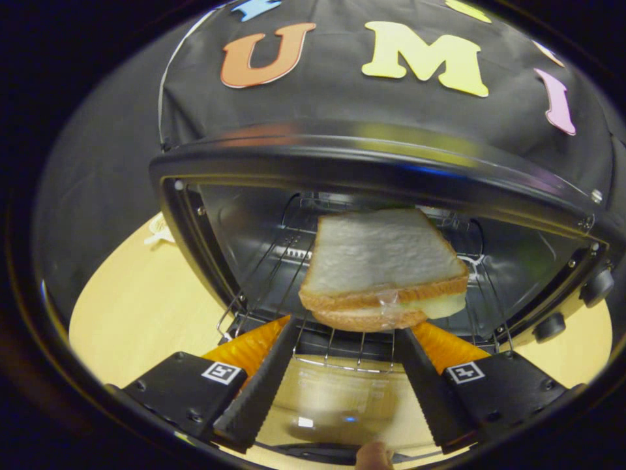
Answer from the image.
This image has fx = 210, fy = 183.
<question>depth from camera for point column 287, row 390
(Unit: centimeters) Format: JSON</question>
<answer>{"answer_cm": 15}</answer>
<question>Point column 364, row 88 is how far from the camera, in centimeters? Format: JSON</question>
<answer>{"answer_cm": 40}</answer>
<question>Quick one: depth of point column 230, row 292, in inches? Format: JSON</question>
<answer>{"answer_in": 6}</answer>
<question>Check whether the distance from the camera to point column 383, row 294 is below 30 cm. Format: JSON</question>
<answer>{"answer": true}</answer>
